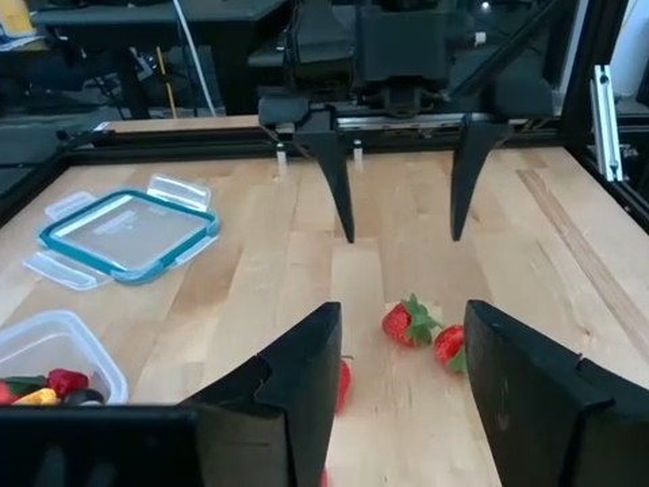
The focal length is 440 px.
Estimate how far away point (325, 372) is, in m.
0.087
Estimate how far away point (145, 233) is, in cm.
46.7
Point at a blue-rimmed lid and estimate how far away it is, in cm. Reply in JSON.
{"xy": [133, 234], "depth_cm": 46.5}
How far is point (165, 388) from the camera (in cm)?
31.4
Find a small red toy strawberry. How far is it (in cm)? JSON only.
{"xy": [448, 345], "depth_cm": 30.9}
